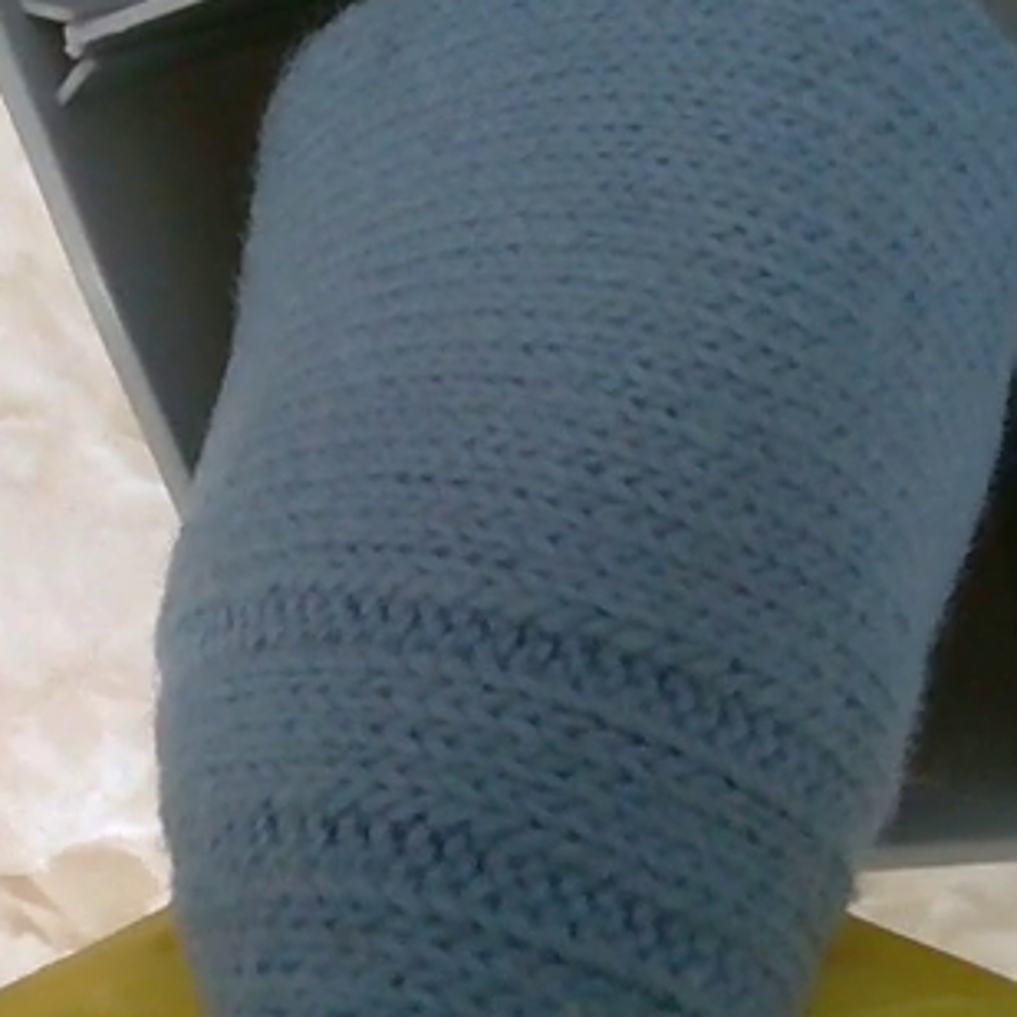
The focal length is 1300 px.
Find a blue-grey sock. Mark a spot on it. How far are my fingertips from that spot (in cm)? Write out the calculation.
Where the fingertips would meet: at (440, 951), depth ≈ 9.3 cm
Blue-grey sock: at (610, 422), depth ≈ 6.2 cm
Forward = object depth - fingertip depth = 6.2 - 9.3 = -3.1 cm
Right of the fingertips ≈ 0.8 cm
Down from the fingertips ≈ -3.7 cm
Straight-line distance = √(forward² + right² + down²) = √((-3.1)² + 0.8² + (-3.7)²) = 4.9 cm
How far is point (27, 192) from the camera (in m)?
0.196
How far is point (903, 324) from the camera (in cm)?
6.7
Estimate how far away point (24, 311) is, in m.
0.205
